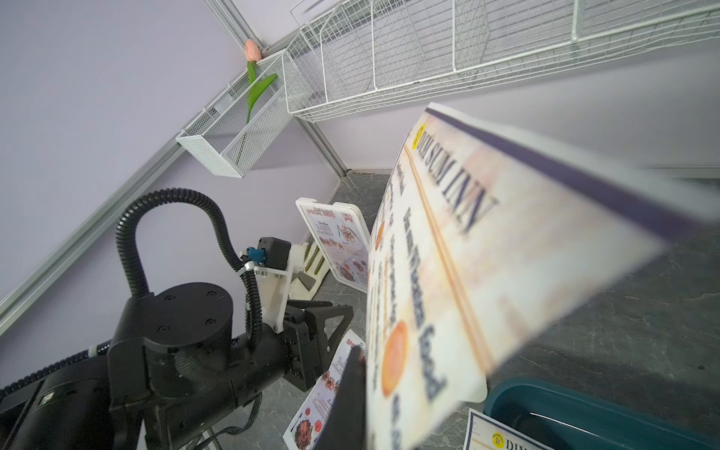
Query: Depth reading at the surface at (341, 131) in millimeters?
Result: ~748 millimeters
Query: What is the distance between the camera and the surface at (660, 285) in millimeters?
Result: ~333 millimeters
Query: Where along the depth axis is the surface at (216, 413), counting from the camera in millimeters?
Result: ~196 millimeters
